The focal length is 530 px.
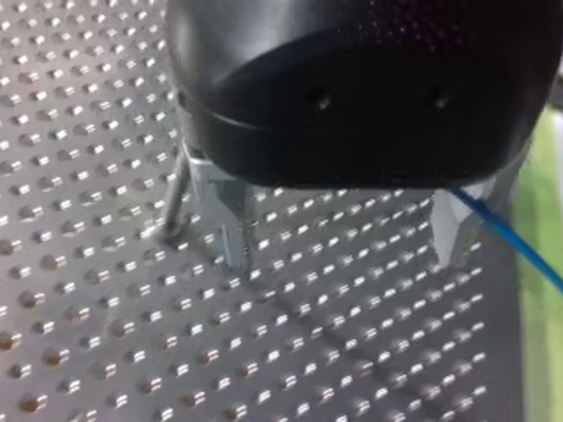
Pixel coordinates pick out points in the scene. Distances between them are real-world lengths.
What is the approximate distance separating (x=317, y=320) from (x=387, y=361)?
0.144 ft

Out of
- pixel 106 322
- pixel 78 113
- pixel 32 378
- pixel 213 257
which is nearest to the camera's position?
pixel 32 378

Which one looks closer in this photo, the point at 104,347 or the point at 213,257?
the point at 104,347

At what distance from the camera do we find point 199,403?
9.34 inches

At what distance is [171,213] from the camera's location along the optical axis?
0.875 ft

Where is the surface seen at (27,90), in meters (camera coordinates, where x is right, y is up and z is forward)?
(-0.138, 0.065, 0.301)

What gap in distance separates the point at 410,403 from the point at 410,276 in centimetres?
7.7

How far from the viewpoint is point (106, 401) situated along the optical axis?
0.739ft

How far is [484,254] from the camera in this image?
35.2cm

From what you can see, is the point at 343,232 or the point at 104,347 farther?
the point at 343,232

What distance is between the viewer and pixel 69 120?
29.9 centimetres

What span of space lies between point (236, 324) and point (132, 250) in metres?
0.063

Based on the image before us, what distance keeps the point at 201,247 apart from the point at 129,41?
0.153m

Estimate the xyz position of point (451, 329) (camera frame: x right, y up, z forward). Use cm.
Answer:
(9.9, -7.0, 30.7)

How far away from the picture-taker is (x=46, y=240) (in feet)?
0.840

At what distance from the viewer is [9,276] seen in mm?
241

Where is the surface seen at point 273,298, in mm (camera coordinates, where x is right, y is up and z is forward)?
(-4, -46, 280)

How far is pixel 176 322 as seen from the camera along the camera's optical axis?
10.02 inches

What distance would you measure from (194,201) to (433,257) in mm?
153

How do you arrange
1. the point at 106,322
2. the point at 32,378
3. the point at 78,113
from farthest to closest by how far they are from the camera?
the point at 78,113
the point at 106,322
the point at 32,378

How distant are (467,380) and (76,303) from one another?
0.681ft

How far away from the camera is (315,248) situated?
12.07 inches
